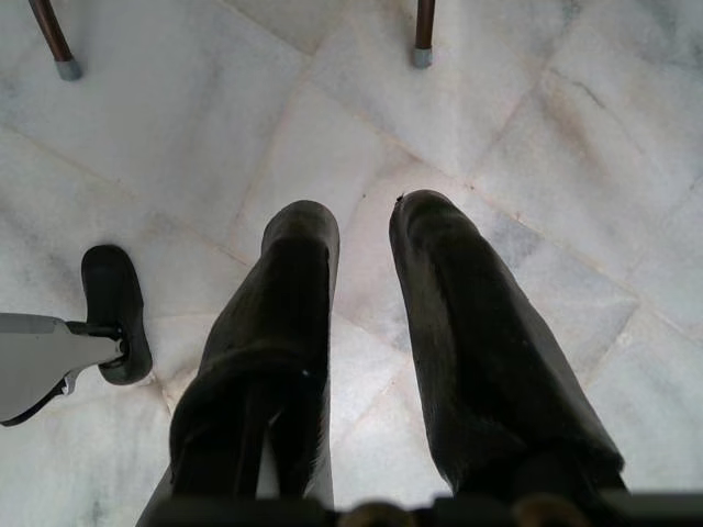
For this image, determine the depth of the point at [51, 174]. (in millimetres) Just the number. 616
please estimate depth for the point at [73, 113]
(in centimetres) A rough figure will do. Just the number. 61
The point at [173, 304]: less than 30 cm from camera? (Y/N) N
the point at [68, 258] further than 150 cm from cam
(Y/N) N
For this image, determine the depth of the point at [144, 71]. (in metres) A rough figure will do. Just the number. 0.61
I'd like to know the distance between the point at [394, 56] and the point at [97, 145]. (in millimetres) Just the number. 431
